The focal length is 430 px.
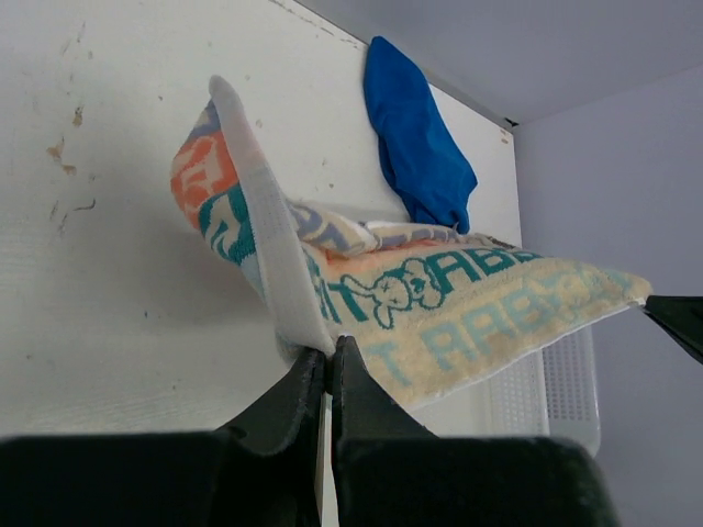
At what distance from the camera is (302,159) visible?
468 mm

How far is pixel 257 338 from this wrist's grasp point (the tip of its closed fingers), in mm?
273

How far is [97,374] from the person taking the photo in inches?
11.99

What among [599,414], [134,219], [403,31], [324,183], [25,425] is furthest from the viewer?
[599,414]

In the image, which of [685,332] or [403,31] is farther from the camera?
[403,31]

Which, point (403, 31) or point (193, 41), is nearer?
point (193, 41)

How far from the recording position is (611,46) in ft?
2.164

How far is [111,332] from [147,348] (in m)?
0.030

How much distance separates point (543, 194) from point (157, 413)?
2.763 ft

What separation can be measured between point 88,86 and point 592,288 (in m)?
0.440

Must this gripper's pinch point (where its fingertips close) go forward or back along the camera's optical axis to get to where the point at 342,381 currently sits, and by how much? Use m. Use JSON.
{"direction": "back", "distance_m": 0.051}

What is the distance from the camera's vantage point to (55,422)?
0.284 m

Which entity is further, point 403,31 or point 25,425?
point 403,31

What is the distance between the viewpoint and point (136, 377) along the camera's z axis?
0.324 m

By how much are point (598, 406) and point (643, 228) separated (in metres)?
0.344

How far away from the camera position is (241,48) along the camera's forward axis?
42.4 cm

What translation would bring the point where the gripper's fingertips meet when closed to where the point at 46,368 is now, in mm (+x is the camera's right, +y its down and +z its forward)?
(-201, 44, 136)

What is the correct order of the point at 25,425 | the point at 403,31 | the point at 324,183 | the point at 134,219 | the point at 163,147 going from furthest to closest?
1. the point at 403,31
2. the point at 324,183
3. the point at 163,147
4. the point at 134,219
5. the point at 25,425

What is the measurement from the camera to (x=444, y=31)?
60.8cm

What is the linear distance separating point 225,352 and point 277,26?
13.71 inches

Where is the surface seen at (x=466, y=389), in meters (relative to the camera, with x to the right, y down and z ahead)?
(0.168, 0.190, 0.665)

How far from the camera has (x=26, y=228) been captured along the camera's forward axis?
11.17 inches

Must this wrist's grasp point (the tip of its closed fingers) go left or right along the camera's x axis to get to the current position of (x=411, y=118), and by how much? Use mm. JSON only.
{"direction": "right", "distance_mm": 79}

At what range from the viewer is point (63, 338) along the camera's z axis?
0.292 m

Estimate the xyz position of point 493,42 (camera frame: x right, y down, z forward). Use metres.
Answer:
(0.203, -0.337, 0.636)

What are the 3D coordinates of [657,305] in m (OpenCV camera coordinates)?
(0.277, 0.036, 0.392)

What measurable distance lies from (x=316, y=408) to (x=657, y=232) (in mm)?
886
